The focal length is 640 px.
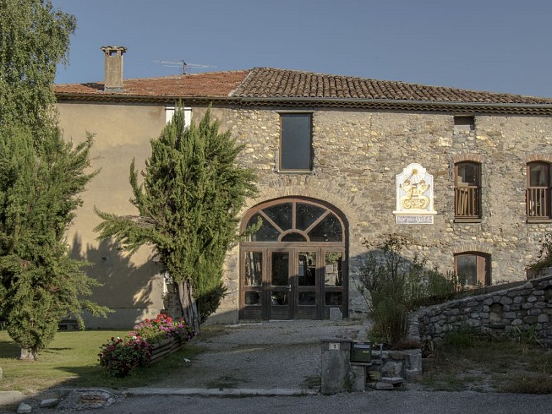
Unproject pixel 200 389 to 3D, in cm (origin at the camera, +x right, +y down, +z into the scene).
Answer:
(-107, 261, 911)

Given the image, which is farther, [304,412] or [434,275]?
[434,275]

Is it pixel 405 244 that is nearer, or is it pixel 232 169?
pixel 232 169

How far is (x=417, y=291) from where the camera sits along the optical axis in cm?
1363

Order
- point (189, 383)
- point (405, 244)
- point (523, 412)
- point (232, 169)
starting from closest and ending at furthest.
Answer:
point (523, 412) → point (189, 383) → point (232, 169) → point (405, 244)

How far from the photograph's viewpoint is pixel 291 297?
18.3 metres

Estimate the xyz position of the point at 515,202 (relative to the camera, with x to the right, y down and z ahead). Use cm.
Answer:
(698, -14, 1848)

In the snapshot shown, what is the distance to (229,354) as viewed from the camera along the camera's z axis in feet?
40.0

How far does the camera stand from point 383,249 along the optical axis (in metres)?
18.1

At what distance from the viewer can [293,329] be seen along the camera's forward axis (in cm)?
1589

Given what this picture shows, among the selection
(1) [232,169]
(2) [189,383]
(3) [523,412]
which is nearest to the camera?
(3) [523,412]

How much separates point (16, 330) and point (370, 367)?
6633 mm

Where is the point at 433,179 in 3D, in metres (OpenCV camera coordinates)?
(4.57, -0.80, 18.46)

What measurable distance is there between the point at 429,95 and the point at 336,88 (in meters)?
2.80

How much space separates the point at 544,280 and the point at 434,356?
324 centimetres

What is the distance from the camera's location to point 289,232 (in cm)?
1856

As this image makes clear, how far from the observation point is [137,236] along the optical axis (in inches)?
512

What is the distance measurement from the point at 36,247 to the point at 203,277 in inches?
142

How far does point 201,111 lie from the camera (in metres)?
18.6

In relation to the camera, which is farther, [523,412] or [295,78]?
[295,78]

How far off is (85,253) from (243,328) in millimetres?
5347

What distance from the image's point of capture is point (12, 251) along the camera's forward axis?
11480mm

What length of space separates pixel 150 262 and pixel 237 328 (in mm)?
3581
